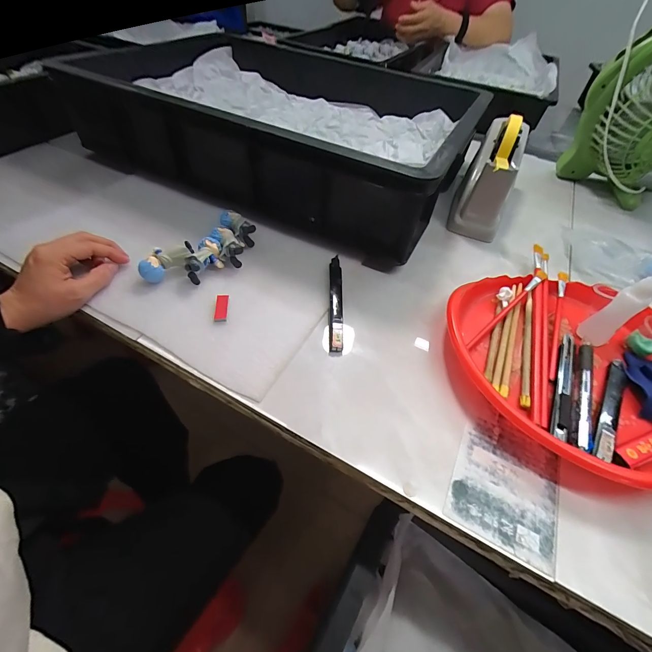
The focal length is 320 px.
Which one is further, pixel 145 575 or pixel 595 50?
pixel 595 50

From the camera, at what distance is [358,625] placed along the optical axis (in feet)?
1.140

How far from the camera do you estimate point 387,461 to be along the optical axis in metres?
0.262

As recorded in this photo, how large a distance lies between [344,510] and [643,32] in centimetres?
101.8

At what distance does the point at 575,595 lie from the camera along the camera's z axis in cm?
21.8

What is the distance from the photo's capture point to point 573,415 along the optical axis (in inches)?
11.21

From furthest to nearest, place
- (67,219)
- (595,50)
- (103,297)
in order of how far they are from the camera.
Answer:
(595,50)
(67,219)
(103,297)

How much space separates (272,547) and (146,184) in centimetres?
82.7

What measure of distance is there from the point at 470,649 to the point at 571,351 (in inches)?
13.17

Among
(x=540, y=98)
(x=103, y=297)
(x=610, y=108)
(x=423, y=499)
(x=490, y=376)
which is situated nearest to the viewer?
(x=423, y=499)

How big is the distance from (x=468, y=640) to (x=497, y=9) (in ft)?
4.561

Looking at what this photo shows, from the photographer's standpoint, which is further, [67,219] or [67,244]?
[67,219]

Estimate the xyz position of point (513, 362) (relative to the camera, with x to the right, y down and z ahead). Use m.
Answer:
(0.193, 0.038, 0.326)

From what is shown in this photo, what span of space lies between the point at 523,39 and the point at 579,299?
3.224 ft

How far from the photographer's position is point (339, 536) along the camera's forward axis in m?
0.752

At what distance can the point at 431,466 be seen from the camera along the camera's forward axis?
0.857ft

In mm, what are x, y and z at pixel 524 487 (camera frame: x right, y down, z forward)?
(161, 132, 257)

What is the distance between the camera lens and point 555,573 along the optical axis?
0.221 m

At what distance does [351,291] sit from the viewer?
0.384 metres

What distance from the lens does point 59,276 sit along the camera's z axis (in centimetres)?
32.3

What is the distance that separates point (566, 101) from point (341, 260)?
1.200m

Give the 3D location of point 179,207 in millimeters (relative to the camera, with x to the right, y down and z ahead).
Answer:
(-224, -180, 481)

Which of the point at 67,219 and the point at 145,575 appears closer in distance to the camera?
the point at 145,575
